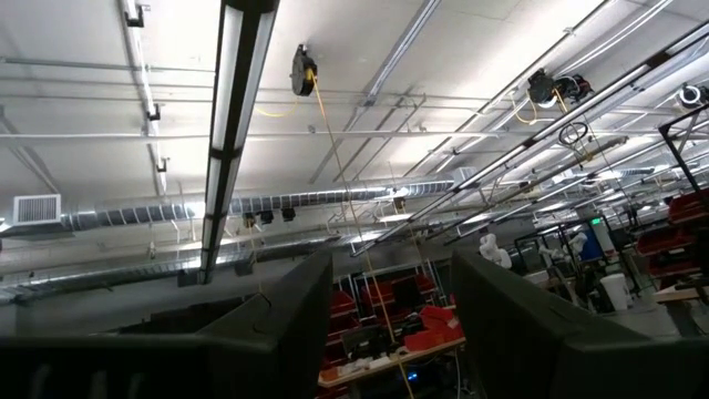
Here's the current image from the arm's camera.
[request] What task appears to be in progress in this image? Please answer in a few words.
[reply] No clear task; gripper appears idle.
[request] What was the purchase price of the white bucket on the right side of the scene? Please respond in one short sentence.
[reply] The price of the white bucket cannot be determined from the photo.
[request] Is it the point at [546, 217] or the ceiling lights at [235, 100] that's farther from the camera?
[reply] The point at [546, 217]
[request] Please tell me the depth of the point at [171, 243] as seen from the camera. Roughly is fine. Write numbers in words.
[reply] Four hundred forty-three centimetres
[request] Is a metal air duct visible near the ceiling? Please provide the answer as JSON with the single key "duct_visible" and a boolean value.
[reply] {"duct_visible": true}
